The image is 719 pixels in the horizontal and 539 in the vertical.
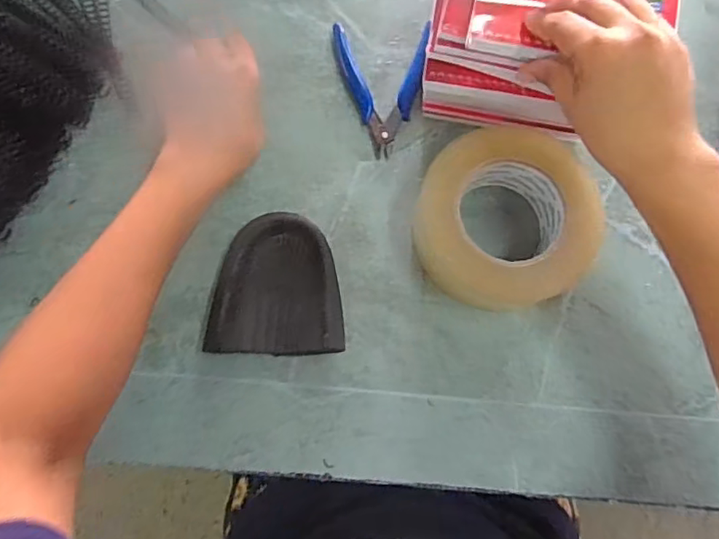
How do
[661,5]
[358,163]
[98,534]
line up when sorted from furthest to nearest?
[98,534]
[358,163]
[661,5]

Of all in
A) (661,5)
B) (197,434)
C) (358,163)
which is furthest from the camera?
(358,163)

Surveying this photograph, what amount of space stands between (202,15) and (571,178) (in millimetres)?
333

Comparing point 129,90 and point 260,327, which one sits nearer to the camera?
point 260,327

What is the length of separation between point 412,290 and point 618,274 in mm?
161

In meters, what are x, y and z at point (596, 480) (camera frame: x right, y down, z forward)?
(0.176, 0.157, 0.424)

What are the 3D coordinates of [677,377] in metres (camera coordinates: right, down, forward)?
(0.244, 0.083, 0.437)

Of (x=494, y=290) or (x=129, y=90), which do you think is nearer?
(x=494, y=290)

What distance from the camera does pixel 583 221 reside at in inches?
16.00

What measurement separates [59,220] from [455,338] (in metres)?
0.328

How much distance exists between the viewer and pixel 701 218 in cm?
30.2

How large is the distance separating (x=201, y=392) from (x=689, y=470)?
1.220 ft

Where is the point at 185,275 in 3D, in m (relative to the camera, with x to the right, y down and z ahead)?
(-0.135, 0.005, 0.444)

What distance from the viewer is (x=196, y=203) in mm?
380

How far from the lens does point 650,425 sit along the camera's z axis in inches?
17.00

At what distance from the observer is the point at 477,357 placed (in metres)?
0.439

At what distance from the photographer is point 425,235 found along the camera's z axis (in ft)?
1.370

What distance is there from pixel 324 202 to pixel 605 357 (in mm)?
251

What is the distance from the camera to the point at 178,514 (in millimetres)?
1250

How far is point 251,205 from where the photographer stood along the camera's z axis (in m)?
0.460

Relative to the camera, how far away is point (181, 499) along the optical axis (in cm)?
126.2

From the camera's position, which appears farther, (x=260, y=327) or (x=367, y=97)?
(x=367, y=97)

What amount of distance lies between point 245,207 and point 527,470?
0.298 meters
